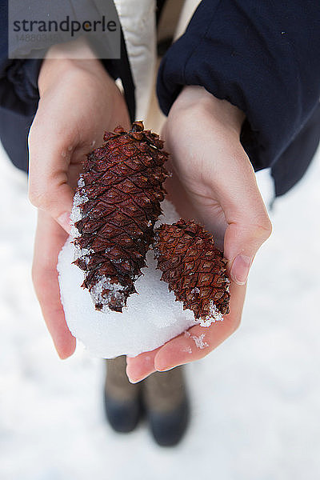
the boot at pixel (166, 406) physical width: 0.10 metres
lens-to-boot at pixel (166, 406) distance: 1.65 metres
